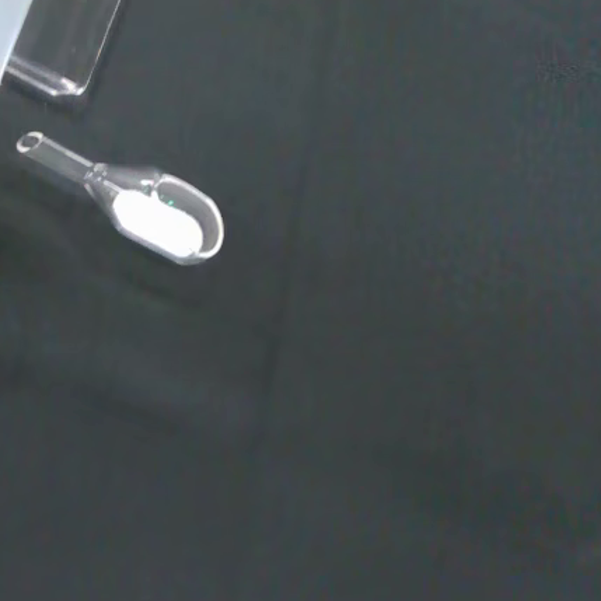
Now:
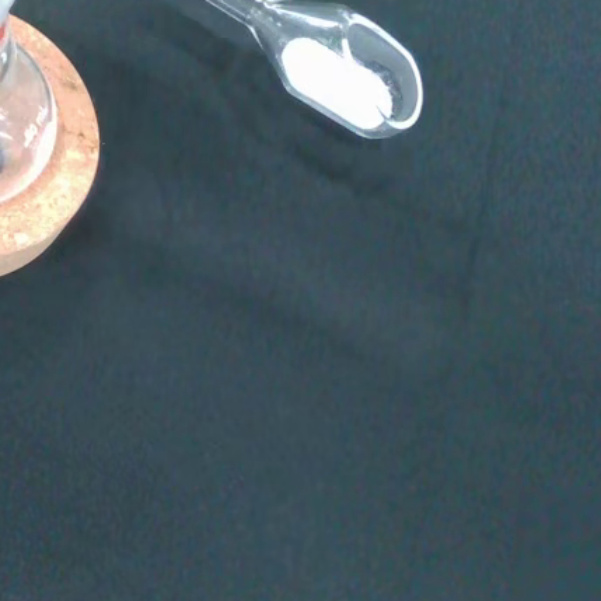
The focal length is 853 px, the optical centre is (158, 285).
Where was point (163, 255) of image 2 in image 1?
[21, 364]
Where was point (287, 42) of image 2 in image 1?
[116, 195]
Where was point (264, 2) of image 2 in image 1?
[94, 166]
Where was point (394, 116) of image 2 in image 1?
[202, 248]
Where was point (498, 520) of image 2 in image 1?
[302, 561]
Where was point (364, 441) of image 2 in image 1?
[190, 503]
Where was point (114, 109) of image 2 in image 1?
out of view
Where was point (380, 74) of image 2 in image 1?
[191, 217]
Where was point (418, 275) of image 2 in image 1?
[230, 368]
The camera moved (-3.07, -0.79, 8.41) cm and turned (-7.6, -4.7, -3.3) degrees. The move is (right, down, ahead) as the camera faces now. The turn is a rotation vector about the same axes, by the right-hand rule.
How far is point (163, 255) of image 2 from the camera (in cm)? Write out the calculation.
Match in image 1: (21, 364)
Lens distortion: small
Without the rotation = (21, 364) rotated by (7.6, 4.7, 3.3) degrees = (91, 244)
Disparity in x = 91 - 163 = -72 px
Pixels from centre = 91 - 158 = -67 px
Depth = (focal length * move right - pixels from centre * move ahead) / disparity = (853 * (-3.07) - (-67) * 8.41) / (-72) = (-2618.71 - (-563.47)) / (-72) = -2055.24 / (-72) = 28.5 cm
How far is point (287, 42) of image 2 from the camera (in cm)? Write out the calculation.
Match in image 1: (116, 195)
Lens distortion: small
Without the rotation = (116, 195) rotated by (7.6, 4.7, 3.3) degrees = (195, 78)
Disparity in x = 195 - 287 = -92 px
Pixels from centre = 195 - 158 = 37 px
Depth = (focal length * move right - pixels from centre * move ahead) / disparity = (853 * (-3.07) - 37 * 8.41) / (-92) = (-2618.71 - 311.17) / (-92) = -2929.88 / (-92) = 31.8 cm
